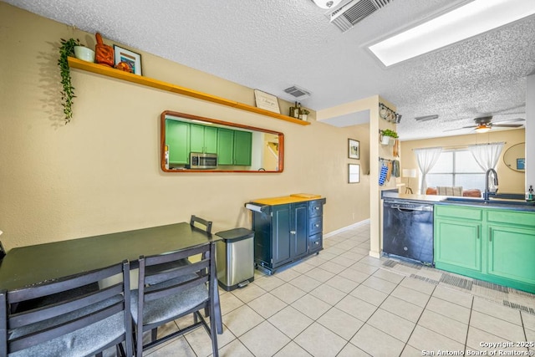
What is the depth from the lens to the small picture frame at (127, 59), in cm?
205.5
